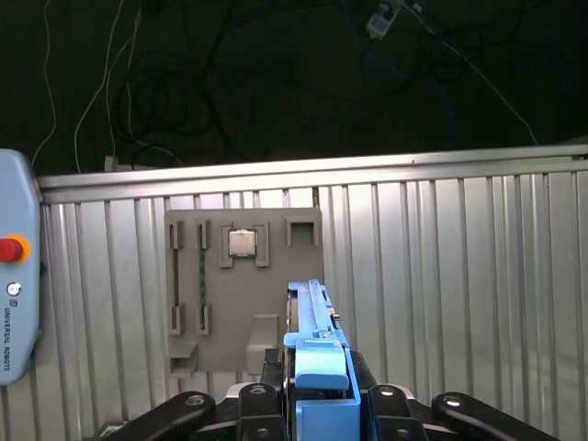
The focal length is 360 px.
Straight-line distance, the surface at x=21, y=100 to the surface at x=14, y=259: 119.6 centimetres.
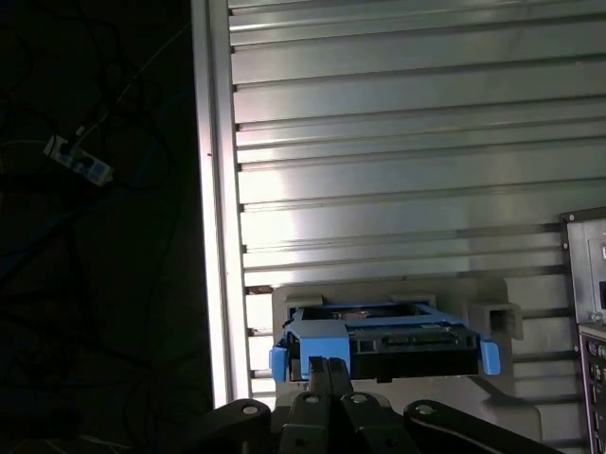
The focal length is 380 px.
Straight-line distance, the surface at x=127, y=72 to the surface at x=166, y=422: 115.0 centimetres.
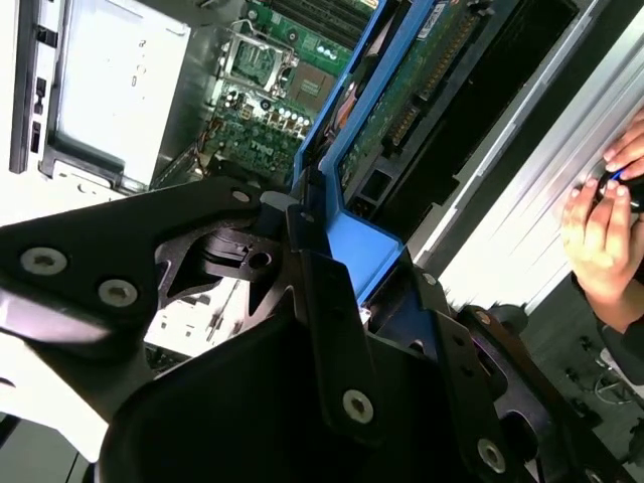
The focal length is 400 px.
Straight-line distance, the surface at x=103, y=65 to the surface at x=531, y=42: 28.5 centimetres.
